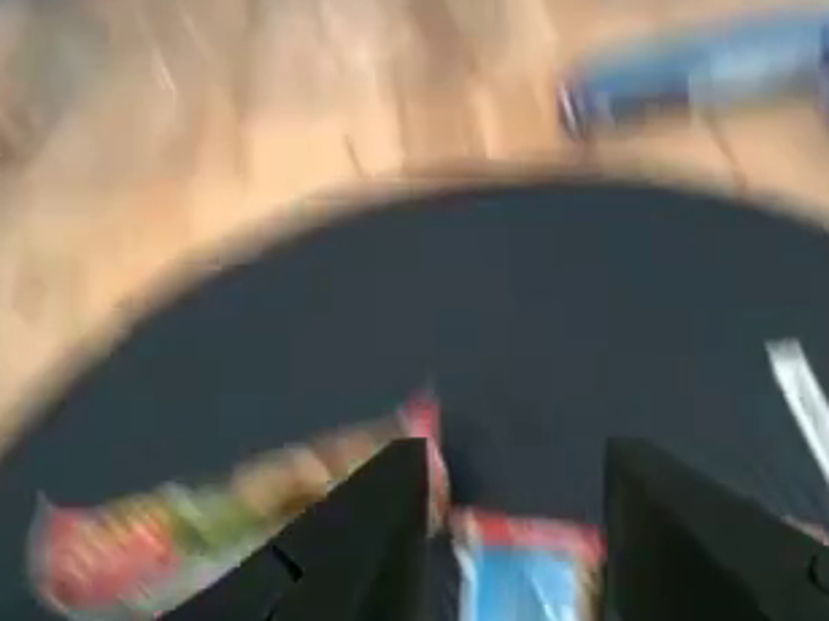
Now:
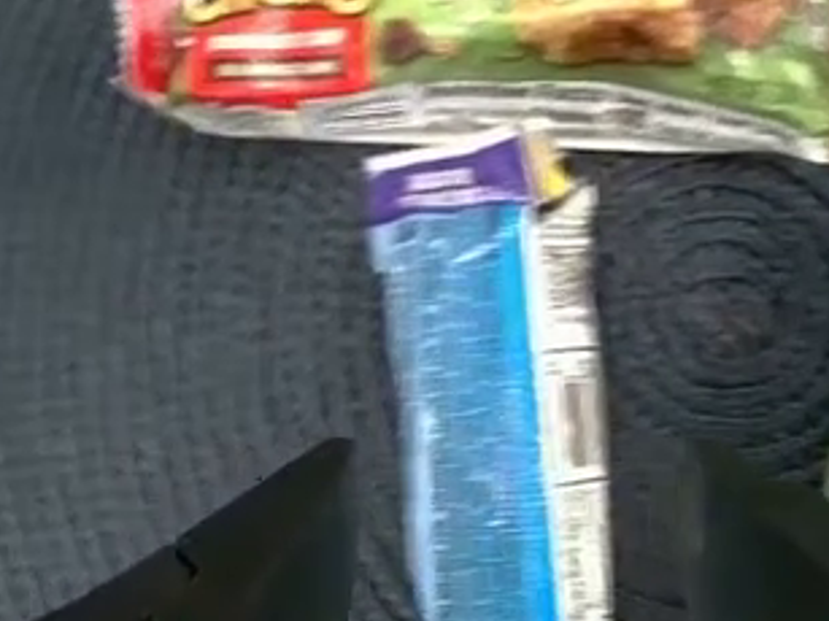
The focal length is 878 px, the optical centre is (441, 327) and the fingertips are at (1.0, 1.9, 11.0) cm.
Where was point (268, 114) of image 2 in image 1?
[126, 598]
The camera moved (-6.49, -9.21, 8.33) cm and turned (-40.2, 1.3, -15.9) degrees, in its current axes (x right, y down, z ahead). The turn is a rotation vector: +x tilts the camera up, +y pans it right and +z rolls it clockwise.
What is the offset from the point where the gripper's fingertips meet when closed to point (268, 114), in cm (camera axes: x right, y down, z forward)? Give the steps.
Same point in image 1: (126, 598)
Lens distortion: small
Corrected for the turn = (126, 598) rotated by (40.2, -1.3, 15.9) degrees = (104, -153)
Parallax in y = -153 - 114 = -267 px
Pixels from centre = -153 - 327 = -480 px
Depth = (focal length * move down - pixels from centre * move ahead) / parallax = (878 * (-9.21) - (-480) * 8.33) / (-267) = (-8086.38 - (-3998.4)) / (-267) = -4087.98 / (-267) = 15.3 cm
Right of the camera = (x - centre x) * depth / focal length = (268 - 441) * 15.3 / 878 = -3.0 cm
Down from the camera = (y - centre y) * depth / focal length = (114 - 327) * 15.3 / 878 = -3.7 cm
Offset = (right, down, depth) - fingertips = (-3.0, -3.7, 15.3) - (1.0, 1.9, 11.0) = (-4.0, -5.6, 4.3) cm
Is that point where the fingertips would close? no
